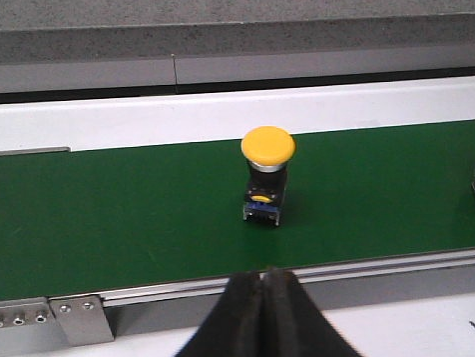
If you stood facing the lens, would the yellow button at column 267, row 144 be on your right compared to the green conveyor belt at column 88, row 221?
Options: yes | no
no

Drawing a vertical line through the green conveyor belt at column 88, row 221, how many of the yellow button at column 267, row 144 and the green conveyor belt at column 88, row 221 lie strictly to its right in the picture: none or one?
Options: none | one
one

